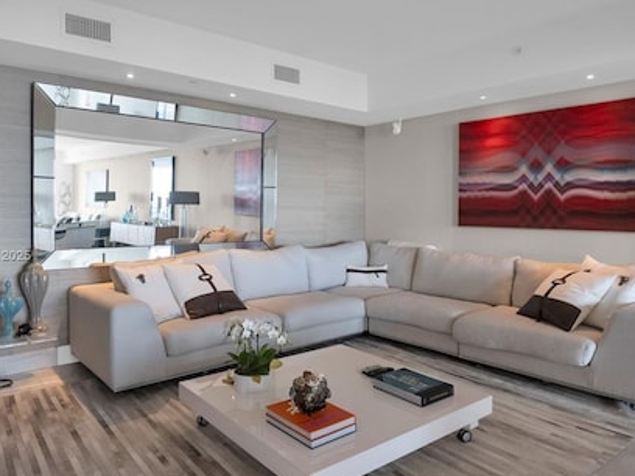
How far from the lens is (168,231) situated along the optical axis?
15.8ft

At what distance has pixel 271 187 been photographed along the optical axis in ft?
18.1

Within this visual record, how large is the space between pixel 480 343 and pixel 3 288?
142 inches

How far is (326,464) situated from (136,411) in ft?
5.53

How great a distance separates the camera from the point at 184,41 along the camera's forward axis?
13.4 feet

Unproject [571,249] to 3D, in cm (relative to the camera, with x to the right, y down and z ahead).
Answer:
(227, 11, 451)

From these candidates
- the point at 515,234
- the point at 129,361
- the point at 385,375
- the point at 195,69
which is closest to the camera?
the point at 385,375

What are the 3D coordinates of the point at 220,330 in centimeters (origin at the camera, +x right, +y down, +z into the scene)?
(-73, 70, 386)

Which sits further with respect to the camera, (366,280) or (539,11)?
(366,280)

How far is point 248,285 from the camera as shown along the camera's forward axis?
188 inches

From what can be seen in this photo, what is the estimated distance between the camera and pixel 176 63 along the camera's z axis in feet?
13.3

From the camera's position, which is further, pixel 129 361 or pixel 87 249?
pixel 87 249

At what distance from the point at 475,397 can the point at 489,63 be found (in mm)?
2893

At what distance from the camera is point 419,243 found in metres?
5.77

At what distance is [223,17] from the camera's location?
12.8 ft

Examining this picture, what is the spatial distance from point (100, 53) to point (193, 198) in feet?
5.29

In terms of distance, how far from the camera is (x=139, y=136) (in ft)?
15.1

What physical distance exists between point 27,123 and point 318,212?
9.92 feet

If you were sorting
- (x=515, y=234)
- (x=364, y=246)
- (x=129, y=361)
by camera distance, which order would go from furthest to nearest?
1. (x=364, y=246)
2. (x=515, y=234)
3. (x=129, y=361)

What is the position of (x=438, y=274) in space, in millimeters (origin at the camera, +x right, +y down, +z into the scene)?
(1177, 359, 4951)

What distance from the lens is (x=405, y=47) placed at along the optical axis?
14.9 feet

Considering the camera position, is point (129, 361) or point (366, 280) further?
point (366, 280)

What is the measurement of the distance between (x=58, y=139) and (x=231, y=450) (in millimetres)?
2844
